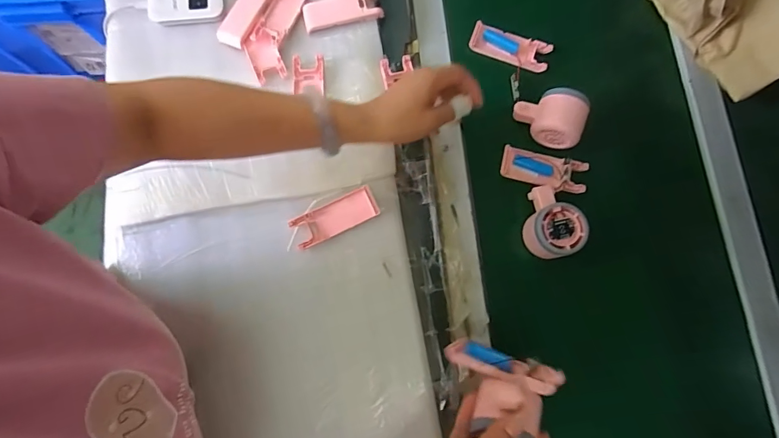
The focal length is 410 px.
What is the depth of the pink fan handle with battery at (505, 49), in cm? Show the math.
Edges: (470, 38), (548, 64)
True size ≈ 10.9 cm
Apparent size = √((548 − 470)² + (64 − 38)²) = 82 px
Distance = focal length × true size / apparent size = 410 × 10.9 / 82 = 54.5 cm
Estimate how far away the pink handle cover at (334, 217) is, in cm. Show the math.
Edges: (292, 238), (374, 199)
True size ≈ 10.9 cm
Apparent size = √((374 − 292)² + (238 − 199)²) = 91 px
Distance = focal length × true size / apparent size = 410 × 10.9 / 91 = 49.1 cm
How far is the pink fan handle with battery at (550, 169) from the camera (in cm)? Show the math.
Edges: (500, 166), (586, 186)
True size ≈ 10.9 cm
Apparent size = √((586 − 500)² + (186 − 166)²) = 88 px
Distance = focal length × true size / apparent size = 410 × 10.9 / 88 = 50.8 cm
